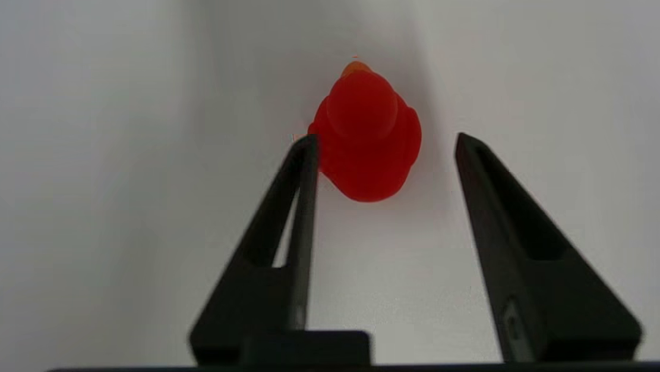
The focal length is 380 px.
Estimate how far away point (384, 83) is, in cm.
13.8
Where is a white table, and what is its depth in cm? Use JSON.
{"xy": [96, 181], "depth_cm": 17.5}
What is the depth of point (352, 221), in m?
0.176
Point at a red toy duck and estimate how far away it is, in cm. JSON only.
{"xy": [366, 140], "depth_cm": 13.9}
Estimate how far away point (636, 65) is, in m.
0.189
